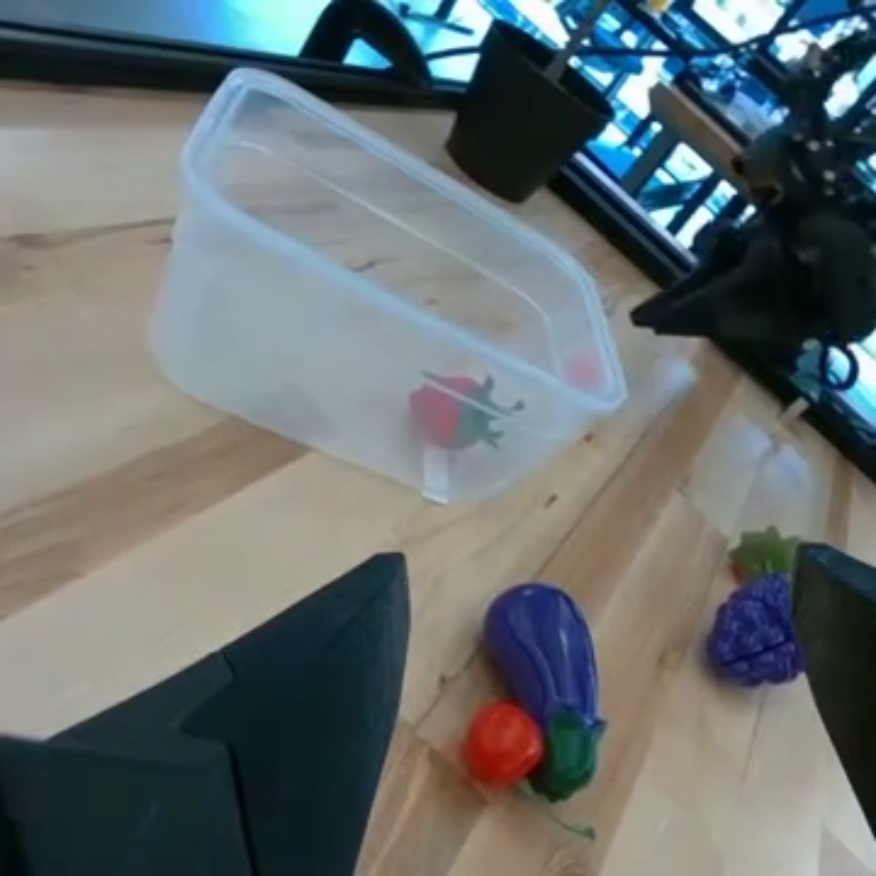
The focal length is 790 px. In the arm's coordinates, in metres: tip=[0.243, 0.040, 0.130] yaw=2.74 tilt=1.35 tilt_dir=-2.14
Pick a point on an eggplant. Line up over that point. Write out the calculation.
Eggplant: at (534, 624)
Spot straight below the gripper: below the image
Offset right in the image ≈ 0.076 m
Offset up in the image ≈ 0.114 m
Image right, in the arm's axes = (cos(yaw), sin(yaw)) = (cos(2.74), sin(2.74)) = (-0.920, 0.391)
Image up, in the arm's axes = (-sin(yaw), cos(yaw)) = (-0.391, -0.920)
Move = offset right × image right + offset up × image up = 0.076 × (-0.920, 0.391) + 0.114 × (-0.391, -0.920) = (-0.114, -0.075) m
New position = tip + move = (0.243, 0.040) + (-0.114, -0.075) = (0.129, -0.035) m
Length of the move = √((-0.114)² + (-0.075)²) = 0.136 m
Lined up to begin with (within 0.02 m)? 0.136 ≥ 0.02, so no
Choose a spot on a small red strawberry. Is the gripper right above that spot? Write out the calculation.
Small red strawberry: at (453, 422)
Spot straight below the gripper: below the image
Offset right in the image ≈ 0.020 m
Offset up in the image ≈ 0.164 m
Image right, in the arm's axes = (cos(yaw), sin(yaw)) = (cos(2.74), sin(2.74)) = (-0.920, 0.391)
Image up, in the arm's axes = (-sin(yaw), cos(yaw)) = (-0.391, -0.920)
Move = offset right × image right + offset up × image up = 0.020 × (-0.920, 0.391) + 0.164 × (-0.391, -0.920) = (-0.083, -0.143) m
New position = tip + move = (0.243, 0.040) + (-0.083, -0.143) = (0.160, -0.103) m
Length of the move = √((-0.083)² + (-0.143)²) = 0.165 m
Lined up (within 0.02 m)? 0.165 ≥ 0.02, so no
